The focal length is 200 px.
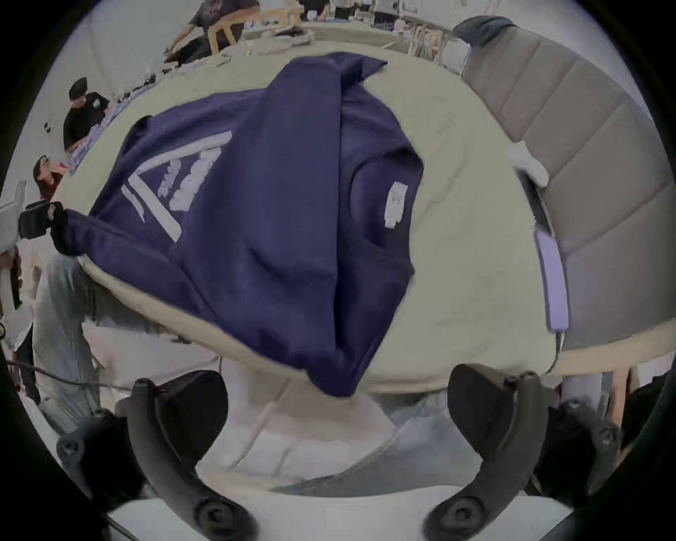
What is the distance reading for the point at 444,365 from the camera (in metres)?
0.170

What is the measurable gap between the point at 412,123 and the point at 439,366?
13.88 inches

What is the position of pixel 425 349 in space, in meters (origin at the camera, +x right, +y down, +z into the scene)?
(0.084, 0.074, 0.170)

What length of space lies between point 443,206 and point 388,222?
0.263 ft

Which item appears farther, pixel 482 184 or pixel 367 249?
pixel 482 184

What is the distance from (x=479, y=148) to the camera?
0.267 meters

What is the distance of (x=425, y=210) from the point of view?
204 millimetres

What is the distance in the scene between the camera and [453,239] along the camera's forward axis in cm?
19.8

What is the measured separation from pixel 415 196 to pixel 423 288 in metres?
0.105

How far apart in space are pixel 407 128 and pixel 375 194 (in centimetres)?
16.6

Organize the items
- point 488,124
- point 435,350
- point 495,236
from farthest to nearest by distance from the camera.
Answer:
point 488,124
point 495,236
point 435,350

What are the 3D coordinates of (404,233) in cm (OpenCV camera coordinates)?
(6.7, -3.8, 19.6)

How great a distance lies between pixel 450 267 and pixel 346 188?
0.136m

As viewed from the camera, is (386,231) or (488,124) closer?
(386,231)

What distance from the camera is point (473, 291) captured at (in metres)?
0.185

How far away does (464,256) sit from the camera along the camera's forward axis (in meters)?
0.194

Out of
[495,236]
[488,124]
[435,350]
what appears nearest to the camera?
[435,350]

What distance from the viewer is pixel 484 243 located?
7.95 inches

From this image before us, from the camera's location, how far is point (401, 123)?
10.04 inches

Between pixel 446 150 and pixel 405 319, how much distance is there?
26.4 cm

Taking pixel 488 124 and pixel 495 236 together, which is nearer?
pixel 495 236

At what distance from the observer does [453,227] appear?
203 millimetres

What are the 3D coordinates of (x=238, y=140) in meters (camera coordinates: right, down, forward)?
(-0.125, -0.165, 0.197)
